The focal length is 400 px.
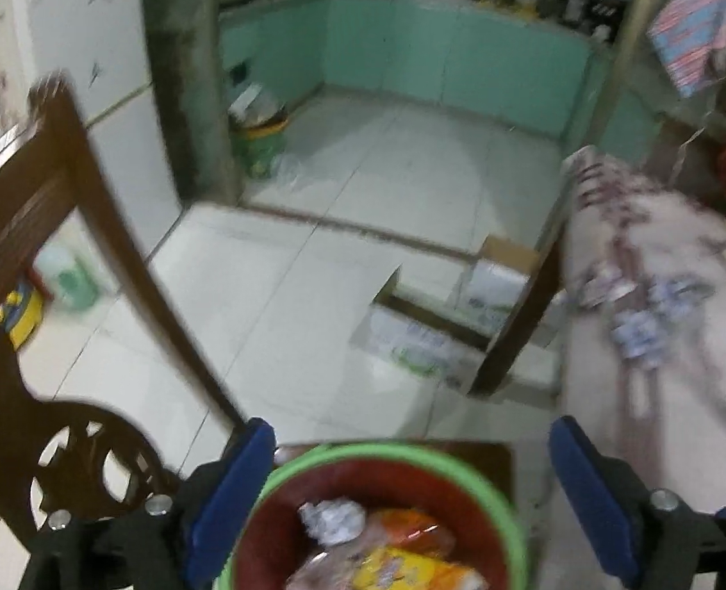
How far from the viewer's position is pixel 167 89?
4.137 ft

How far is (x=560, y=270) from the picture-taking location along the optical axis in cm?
68.1

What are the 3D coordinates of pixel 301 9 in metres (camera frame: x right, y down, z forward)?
(-0.402, -1.598, 1.780)

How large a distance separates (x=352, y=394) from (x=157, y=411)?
59.0 cm

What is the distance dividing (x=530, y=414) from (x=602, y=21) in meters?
2.385

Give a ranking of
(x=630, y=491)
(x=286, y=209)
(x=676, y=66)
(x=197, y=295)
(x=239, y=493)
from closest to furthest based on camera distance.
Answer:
1. (x=630, y=491)
2. (x=239, y=493)
3. (x=676, y=66)
4. (x=197, y=295)
5. (x=286, y=209)

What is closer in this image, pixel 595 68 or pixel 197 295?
pixel 197 295

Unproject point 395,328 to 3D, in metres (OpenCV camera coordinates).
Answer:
(0.084, 0.089, 1.041)

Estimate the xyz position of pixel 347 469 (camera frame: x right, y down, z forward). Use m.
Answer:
(-0.017, 0.157, 0.333)

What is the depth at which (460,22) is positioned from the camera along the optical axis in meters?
1.876

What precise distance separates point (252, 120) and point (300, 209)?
0.462 meters

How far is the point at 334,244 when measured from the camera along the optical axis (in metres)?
1.458

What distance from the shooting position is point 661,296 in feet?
1.117

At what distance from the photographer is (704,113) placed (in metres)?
0.686

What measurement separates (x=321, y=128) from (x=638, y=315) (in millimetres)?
2073

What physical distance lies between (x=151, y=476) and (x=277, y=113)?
5.295 feet

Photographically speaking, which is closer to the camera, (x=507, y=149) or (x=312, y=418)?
(x=312, y=418)

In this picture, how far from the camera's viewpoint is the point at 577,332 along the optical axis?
13.12 inches

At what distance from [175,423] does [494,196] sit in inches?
61.86

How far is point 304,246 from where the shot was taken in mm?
1447

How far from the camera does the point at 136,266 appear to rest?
29.0cm

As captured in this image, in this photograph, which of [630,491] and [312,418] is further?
[312,418]

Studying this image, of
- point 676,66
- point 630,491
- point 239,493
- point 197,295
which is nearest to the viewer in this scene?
point 630,491
